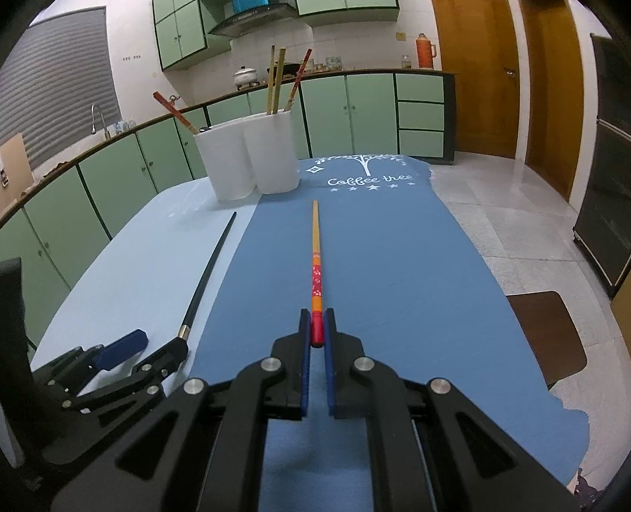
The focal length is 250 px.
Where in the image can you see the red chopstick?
(315, 251)

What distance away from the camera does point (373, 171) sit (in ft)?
1.263

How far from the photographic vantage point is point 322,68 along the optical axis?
1.605m

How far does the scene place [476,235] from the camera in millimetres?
1016

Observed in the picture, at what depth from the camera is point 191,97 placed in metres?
2.211

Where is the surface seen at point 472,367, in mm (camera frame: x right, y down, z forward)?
(102, 72, 125)

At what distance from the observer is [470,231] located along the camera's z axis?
3.448 feet

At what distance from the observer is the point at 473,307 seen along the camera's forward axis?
16.1cm

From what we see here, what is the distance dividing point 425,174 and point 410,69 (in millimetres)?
1574

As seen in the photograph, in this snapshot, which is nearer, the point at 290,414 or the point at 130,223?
the point at 290,414

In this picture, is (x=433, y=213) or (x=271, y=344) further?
(x=433, y=213)

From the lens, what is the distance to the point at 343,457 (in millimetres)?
99

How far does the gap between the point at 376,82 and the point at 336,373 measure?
1.973 metres

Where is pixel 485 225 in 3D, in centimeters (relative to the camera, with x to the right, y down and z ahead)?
(89.0, -16.4, 106.9)

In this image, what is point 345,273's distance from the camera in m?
0.213

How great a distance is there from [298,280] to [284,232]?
83 mm

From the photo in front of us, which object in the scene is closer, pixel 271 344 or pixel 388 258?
pixel 271 344

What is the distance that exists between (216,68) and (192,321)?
9.789 feet
